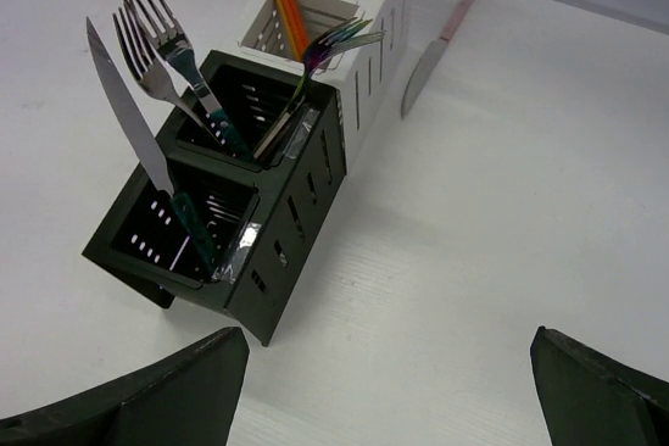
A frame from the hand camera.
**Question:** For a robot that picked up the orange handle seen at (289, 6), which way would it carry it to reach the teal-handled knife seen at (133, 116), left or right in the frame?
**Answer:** Left

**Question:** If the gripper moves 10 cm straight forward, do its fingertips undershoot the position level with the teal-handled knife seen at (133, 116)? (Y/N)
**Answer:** Y

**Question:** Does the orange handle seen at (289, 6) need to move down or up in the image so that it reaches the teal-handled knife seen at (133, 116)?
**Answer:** Down

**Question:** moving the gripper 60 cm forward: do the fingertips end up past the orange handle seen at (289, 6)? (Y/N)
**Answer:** Y

